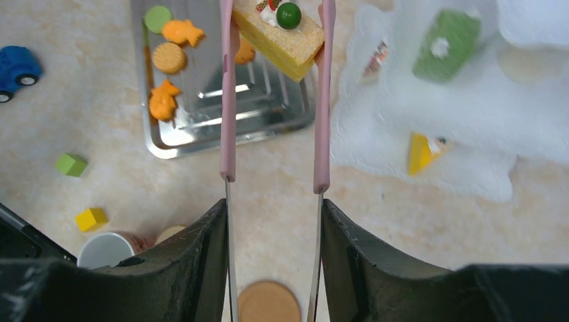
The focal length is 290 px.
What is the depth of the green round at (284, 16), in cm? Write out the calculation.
Actual size ~ 1.4 cm
Edge pixels: (276, 16), (301, 16)
Size in pixels = 301 - 276 = 25 px
Distance = focal length * actual size / size in pixels = 290 * 1.4 / 25 = 16.2 cm
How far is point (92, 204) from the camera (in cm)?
42.8
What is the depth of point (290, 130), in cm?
42.1
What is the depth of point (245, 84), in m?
0.441
